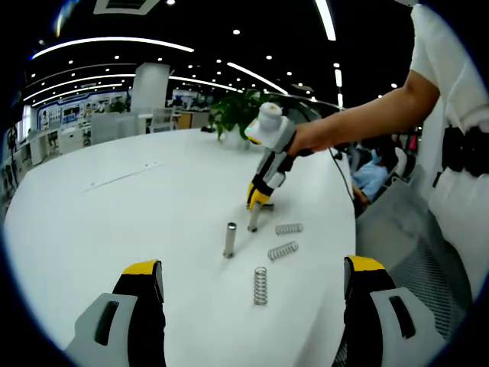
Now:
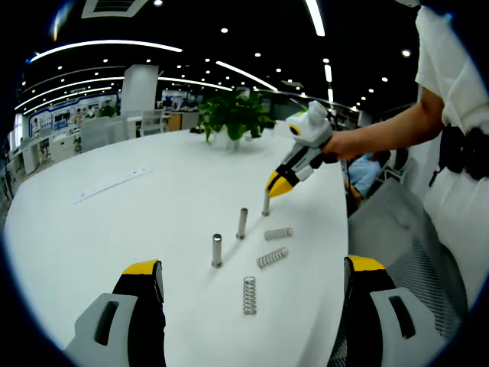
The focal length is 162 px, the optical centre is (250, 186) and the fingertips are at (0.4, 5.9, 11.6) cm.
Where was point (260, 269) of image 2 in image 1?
[271, 261]
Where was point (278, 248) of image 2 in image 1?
[289, 241]
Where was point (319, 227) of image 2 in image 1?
[328, 223]
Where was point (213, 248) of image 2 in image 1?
[226, 237]
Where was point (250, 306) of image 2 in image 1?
[261, 296]
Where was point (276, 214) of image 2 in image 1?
[286, 210]
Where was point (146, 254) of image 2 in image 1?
[153, 249]
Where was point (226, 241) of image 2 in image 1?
[238, 233]
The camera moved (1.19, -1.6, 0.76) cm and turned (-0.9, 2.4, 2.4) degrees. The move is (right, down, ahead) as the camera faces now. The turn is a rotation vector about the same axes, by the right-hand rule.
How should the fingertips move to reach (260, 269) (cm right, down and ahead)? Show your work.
Same point in image 1: (271, 261)
Lens distortion: too large to triangulate
Depth ≈ 22.1 cm
Right of the camera ≈ 1.5 cm
Down from the camera ≈ 12.5 cm
From the fingertips = (right, down, depth) - fingertips = (1.5, 12.5, 22.1) - (0.4, 5.9, 11.6) = (1.1, 6.6, 10.5) cm
If I closed now, would that point be between the fingertips? no
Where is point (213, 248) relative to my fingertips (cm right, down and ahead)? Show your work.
Same point in image 1: (226, 237)
Lens distortion: too large to triangulate
Depth ≈ 19.6 cm
Right of the camera ≈ -4.8 cm
Down from the camera ≈ 8.2 cm
From the fingertips = (right, down, depth) - fingertips = (-4.8, 8.2, 19.6) - (0.4, 5.9, 11.6) = (-5.2, 2.3, 8.0) cm
If I closed now, would that point be between the fingertips? no
